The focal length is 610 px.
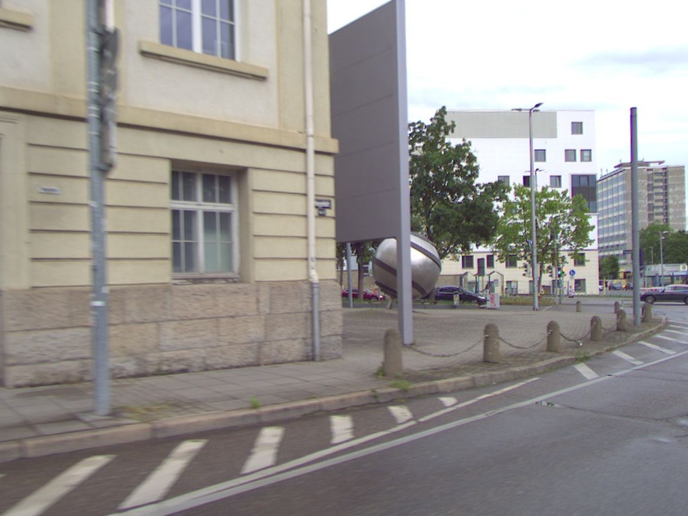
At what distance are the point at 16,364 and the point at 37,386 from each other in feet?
1.31

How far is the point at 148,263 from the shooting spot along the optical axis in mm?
9195

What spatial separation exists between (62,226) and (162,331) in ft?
7.06

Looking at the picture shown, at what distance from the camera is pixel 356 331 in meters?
18.8

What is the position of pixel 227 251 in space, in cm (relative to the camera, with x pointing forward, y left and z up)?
(1089, 213, 11)

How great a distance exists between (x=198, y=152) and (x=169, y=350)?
10.3 ft

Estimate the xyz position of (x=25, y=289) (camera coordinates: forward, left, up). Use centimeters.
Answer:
(797, 442, -41)

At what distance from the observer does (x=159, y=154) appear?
9430 millimetres

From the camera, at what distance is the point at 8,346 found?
7.72 m

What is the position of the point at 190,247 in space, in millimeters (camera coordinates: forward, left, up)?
(10235, 2654, 189)

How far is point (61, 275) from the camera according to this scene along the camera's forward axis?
27.3 ft

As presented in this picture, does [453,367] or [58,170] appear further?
[453,367]

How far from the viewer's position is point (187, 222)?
10.2m

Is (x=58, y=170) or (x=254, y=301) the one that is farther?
(x=254, y=301)

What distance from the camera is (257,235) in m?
10.6

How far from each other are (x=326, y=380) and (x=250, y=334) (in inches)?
77.9

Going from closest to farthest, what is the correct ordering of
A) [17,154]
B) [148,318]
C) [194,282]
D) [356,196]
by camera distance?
[17,154] < [148,318] < [194,282] < [356,196]

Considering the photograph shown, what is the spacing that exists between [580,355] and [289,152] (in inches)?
295

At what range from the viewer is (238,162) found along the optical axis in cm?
1037

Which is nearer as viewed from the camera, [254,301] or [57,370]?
[57,370]

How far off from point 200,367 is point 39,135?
414 cm

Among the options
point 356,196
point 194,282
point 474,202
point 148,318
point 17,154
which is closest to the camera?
point 17,154

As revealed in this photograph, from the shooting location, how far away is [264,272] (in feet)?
35.0
